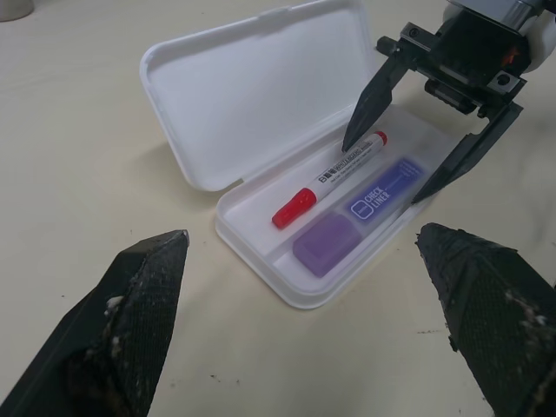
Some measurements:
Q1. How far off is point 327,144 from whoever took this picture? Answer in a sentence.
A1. The camera sees point 327,144 at a depth of 271 mm.

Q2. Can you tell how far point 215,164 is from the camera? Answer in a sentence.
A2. Relative to the camera, point 215,164 sits at a depth of 211 mm.

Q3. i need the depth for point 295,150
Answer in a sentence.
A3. The camera is separated from point 295,150 by 251 mm.

